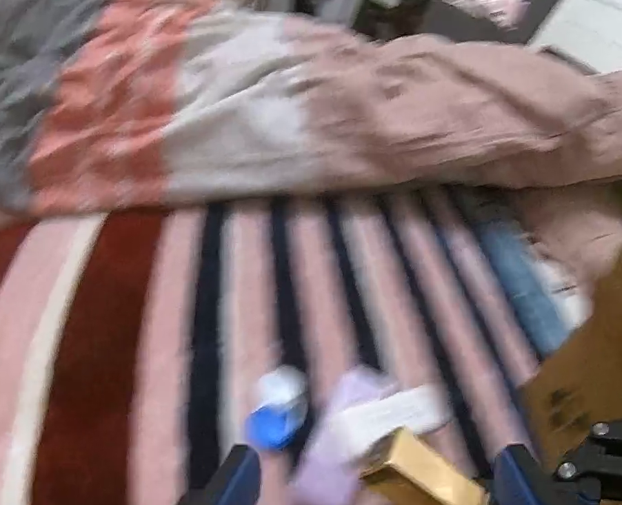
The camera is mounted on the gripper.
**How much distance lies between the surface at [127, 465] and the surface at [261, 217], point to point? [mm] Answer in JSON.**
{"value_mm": 300}

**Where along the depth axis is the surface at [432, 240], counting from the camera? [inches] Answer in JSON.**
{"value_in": 20.3}

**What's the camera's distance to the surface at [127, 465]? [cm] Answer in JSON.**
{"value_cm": 22.5}

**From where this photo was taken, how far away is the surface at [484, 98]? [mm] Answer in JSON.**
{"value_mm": 502}

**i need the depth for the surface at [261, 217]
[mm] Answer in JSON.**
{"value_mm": 466}

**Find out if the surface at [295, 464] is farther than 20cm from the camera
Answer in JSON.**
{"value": true}

